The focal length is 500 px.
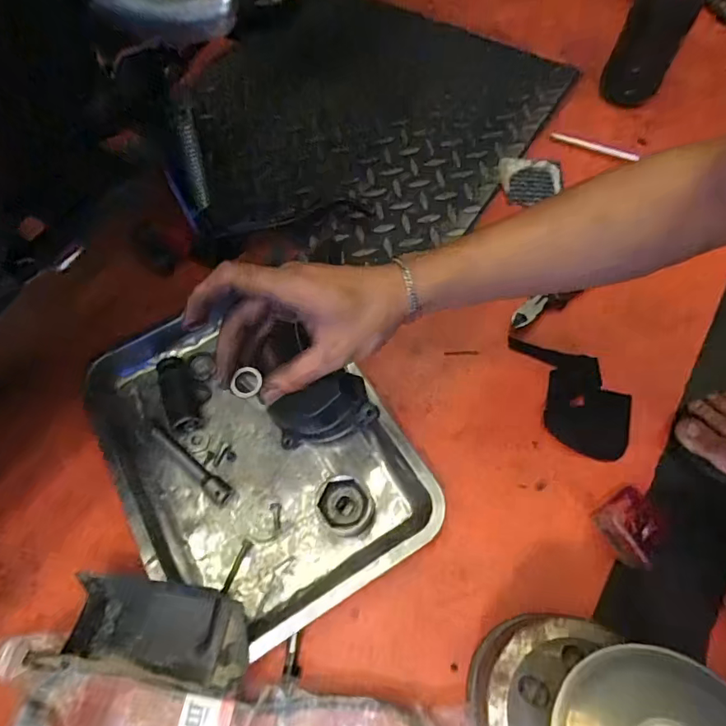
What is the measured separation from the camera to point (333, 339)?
13.08 inches

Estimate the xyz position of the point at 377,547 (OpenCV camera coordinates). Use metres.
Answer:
(0.014, 0.177, 0.478)

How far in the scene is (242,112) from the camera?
2.612 ft

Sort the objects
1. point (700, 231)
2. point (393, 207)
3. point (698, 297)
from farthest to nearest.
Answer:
point (393, 207), point (698, 297), point (700, 231)

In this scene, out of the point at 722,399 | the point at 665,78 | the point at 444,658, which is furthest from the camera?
the point at 665,78

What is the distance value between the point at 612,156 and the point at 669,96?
18.7 centimetres

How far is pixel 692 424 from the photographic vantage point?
49.8 cm

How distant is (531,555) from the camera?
0.473 metres

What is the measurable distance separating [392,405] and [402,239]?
0.231 metres

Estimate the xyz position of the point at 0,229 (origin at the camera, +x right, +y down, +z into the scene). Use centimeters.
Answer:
(-40.8, -15.0, 56.1)

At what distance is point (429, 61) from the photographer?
83.3cm

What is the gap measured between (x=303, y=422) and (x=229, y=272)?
0.720ft

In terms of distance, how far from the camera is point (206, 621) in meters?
0.413

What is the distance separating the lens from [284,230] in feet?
2.081

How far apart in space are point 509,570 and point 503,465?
100 mm

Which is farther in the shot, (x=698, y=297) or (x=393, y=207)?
(x=393, y=207)

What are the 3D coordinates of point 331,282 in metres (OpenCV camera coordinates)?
(-0.020, -0.051, 0.319)

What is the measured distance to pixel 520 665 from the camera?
0.364 m

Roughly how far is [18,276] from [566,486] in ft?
2.166

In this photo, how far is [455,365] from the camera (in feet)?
1.838

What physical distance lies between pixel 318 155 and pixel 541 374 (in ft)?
1.381

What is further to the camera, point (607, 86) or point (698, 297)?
point (607, 86)

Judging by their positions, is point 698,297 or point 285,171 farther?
point 285,171
